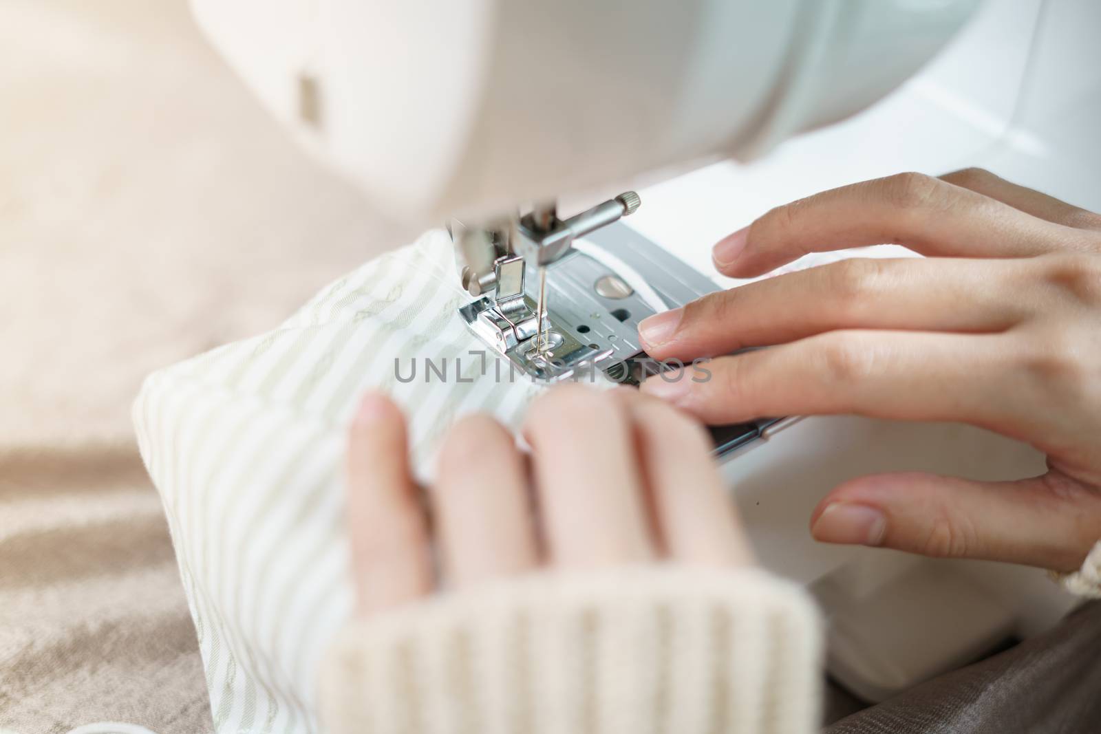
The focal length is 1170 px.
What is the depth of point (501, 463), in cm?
18.2
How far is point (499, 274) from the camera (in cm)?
24.3
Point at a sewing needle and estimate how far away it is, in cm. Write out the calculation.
Position in the image: (541, 311)
Edge pixels: (539, 353), (543, 267)
Size in pixels = √((543 - 539)² + (353 - 267)²) = 86 px
Physical size ≈ 1.9 cm
Depth = focal length × physical size / size in pixels = 1170 × 1.9 / 86 = 25.8 cm
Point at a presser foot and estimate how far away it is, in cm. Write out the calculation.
Position in the image: (528, 342)
Edge pixels: (460, 309), (601, 369)
Size in pixels = √((601 - 460)² + (369 - 309)²) = 153 px
Physical size ≈ 3.3 cm
Depth = focal length × physical size / size in pixels = 1170 × 3.3 / 153 = 25.2 cm
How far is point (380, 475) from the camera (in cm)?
18.6
